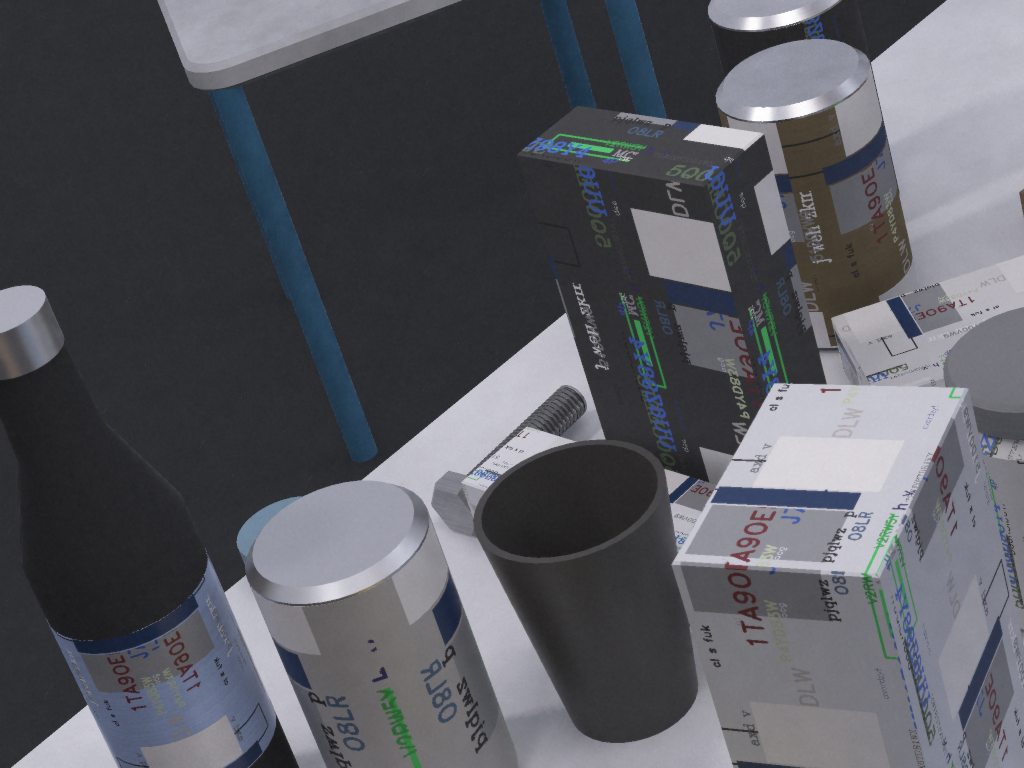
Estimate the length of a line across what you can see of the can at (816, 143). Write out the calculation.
Actual span ≈ 11.8 cm
Edges: (775, 46), (884, 299)
Span in pixels = √((884 − 775)² + (299 − 46)²) = 275 px
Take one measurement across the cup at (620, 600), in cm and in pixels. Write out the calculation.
Actual span ≈ 10.9 cm
Edges: (543, 451), (681, 717)
Span in pixels = √((681 − 543)² + (717 − 451)²) = 300 px
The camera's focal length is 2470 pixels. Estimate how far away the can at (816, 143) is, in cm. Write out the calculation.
Depth = focal length × actual span / span in pixels = 2470 × 11.8 / 275 = 106.0 cm
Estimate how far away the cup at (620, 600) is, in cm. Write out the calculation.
Depth = focal length × actual span / span in pixels = 2470 × 10.9 / 300 = 89.7 cm
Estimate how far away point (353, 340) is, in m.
2.720
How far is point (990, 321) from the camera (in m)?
0.874
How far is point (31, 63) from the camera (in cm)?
366.5
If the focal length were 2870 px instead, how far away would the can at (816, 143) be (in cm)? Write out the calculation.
Depth = focal length × actual span / span in pixels = 2870 × 11.8 / 275 = 123.1 cm
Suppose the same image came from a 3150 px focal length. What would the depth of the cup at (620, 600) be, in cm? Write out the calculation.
Depth = focal length × actual span / span in pixels = 3150 × 10.9 / 300 = 114.5 cm
